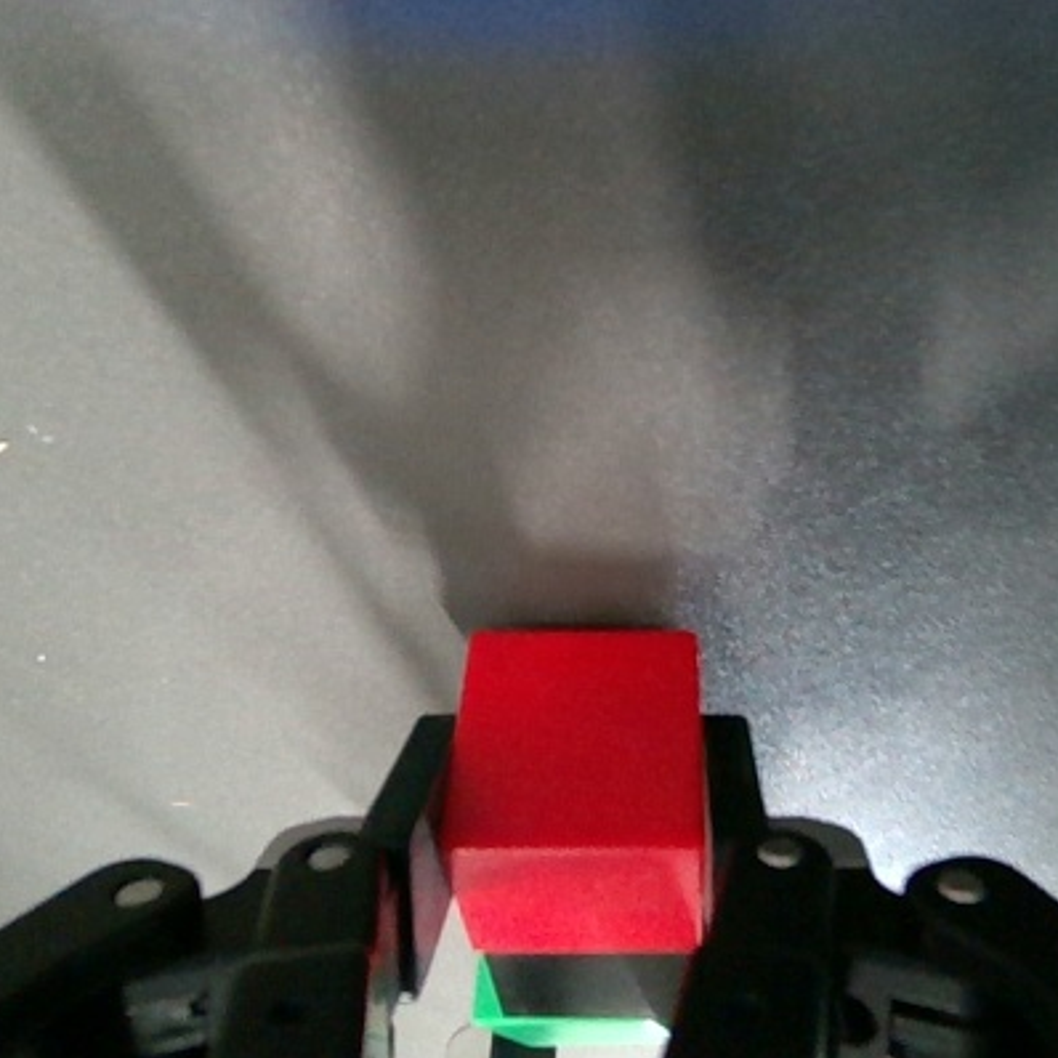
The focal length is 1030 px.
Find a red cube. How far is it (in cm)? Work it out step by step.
Pixel: (575, 814)
Opposite edges: (574, 631), (574, 952)
Apparent size = 952 - 631 = 321 px
Real size: about 4.6 cm
Distance from the camera = focal length * real size / apparent size = 1030 * 4.6 / 321 = 14.8 cm
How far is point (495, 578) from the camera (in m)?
0.151
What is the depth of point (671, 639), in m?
0.154
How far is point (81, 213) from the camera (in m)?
0.108
